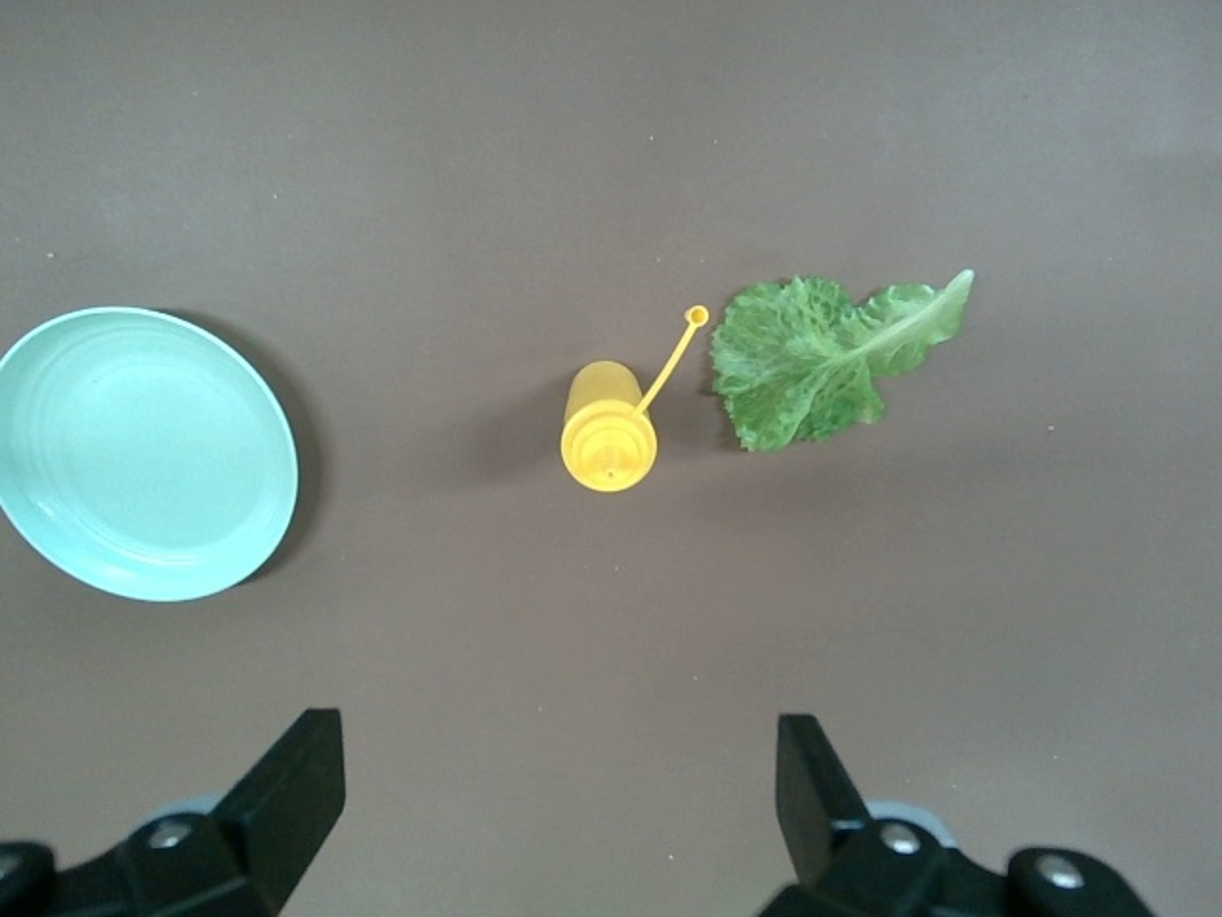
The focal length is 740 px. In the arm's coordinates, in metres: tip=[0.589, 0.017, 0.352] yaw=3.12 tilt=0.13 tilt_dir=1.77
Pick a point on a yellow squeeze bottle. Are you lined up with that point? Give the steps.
Yellow squeeze bottle: pixel (608, 440)
Going straight down, the gripper lands at: (577, 481)
Gap right in the image ≈ 0.016 m
Gap up in the image ≈ 0.020 m
Image right, in the arm's axes = (cos(yaw), sin(yaw)) = (cos(3.12), sin(3.12)) = (-1.000, 0.022)
Image up, in the arm's axes = (-sin(yaw), cos(yaw)) = (-0.022, -1.000)
Move = gap right · image right + gap up · image up = 0.016 · (-1.000, 0.022) + 0.020 · (-0.022, -1.000) = (-0.016, -0.020) m
Target = tip + move = (0.589, 0.017) + (-0.016, -0.020) = (0.573, -0.003) m
Length of the move = √((-0.016)² + (-0.020)²) = 0.026 m
Lined up (within 0.02 m)? 0.026 ≥ 0.02, so no
